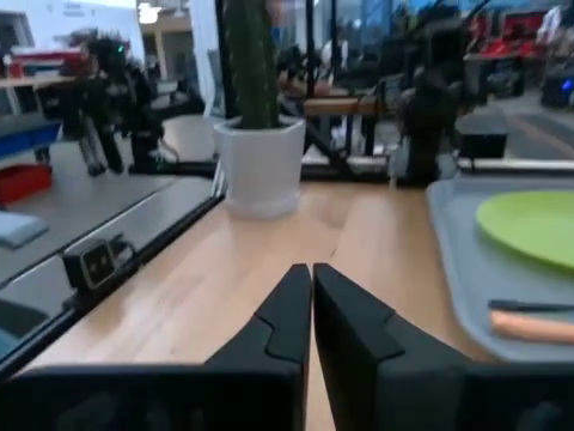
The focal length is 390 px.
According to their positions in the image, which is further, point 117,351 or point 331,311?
point 117,351

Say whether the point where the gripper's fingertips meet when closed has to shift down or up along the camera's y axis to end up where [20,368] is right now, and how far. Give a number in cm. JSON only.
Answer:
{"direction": "down", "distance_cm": 11.2}

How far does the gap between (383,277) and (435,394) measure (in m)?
0.40

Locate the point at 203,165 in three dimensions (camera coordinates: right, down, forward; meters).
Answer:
(-0.184, -0.109, 0.856)

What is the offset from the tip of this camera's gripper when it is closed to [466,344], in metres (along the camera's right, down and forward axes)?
(0.141, 0.088, 0.213)

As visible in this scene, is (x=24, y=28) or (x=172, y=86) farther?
(x=24, y=28)

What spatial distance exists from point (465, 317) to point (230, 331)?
20.3 centimetres

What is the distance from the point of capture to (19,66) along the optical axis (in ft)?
11.75

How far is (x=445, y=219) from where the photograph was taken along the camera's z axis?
1.832 ft

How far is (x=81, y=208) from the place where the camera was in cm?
308.7

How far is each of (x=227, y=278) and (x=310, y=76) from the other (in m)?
2.16

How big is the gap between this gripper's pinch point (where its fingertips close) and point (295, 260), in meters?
0.37

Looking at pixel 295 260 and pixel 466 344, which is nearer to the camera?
pixel 466 344

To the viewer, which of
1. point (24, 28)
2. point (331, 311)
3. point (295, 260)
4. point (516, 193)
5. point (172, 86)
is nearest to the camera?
point (331, 311)

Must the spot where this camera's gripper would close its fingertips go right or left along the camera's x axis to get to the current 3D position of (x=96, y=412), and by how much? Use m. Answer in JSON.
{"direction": "left", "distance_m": 0.026}

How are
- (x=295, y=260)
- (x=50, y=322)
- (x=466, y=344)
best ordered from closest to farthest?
(x=466, y=344), (x=50, y=322), (x=295, y=260)

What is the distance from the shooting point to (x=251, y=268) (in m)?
0.46

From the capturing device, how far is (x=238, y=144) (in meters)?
0.57

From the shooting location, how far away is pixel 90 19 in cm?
470.2

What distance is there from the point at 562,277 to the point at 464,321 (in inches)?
6.74

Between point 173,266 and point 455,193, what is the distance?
18.03 inches

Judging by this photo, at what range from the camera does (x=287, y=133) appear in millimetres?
577

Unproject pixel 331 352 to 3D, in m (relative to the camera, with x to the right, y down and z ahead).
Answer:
(0.010, 0.030, 0.085)

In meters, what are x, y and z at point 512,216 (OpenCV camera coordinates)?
(0.317, 0.001, 0.548)

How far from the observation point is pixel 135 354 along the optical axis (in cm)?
32.9

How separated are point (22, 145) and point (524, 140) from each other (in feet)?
14.88

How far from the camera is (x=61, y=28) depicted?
4.57 m
